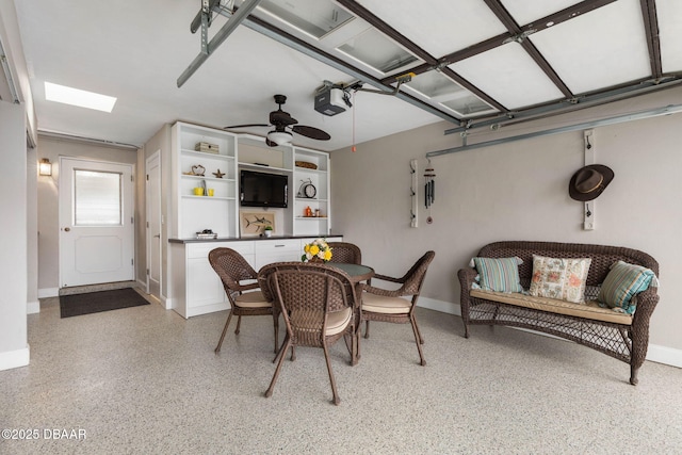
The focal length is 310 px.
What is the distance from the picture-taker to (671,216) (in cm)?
269

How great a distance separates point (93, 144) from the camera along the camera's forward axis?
17.3 feet

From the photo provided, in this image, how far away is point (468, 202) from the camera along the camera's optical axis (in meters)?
3.95

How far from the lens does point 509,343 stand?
122 inches

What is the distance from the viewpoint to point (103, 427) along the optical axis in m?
1.81

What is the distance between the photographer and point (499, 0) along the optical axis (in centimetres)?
173

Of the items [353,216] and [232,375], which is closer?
[232,375]

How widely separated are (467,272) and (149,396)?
2.95 metres

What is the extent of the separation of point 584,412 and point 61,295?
6.73m

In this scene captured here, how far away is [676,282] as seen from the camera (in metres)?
2.68

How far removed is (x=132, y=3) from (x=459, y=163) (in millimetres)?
3570

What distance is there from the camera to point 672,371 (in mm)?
2568

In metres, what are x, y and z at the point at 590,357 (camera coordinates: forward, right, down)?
(2.78, 2.24, 1.16)

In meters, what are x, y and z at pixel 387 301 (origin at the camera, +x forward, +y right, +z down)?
(2.79, 0.42, 0.66)

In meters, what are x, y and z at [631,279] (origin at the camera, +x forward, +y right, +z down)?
(2.45, 2.29, 0.41)

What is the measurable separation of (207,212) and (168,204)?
51 centimetres

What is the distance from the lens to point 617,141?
9.61 feet

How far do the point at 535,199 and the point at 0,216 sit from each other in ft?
16.2

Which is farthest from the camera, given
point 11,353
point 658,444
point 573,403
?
point 11,353

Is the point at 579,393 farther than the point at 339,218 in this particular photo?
No

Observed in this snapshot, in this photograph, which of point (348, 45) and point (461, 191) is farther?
point (461, 191)

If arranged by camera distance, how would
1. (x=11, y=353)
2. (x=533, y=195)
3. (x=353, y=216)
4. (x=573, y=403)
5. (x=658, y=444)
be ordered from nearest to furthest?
(x=658, y=444) → (x=573, y=403) → (x=11, y=353) → (x=533, y=195) → (x=353, y=216)

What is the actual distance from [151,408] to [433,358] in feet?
7.10
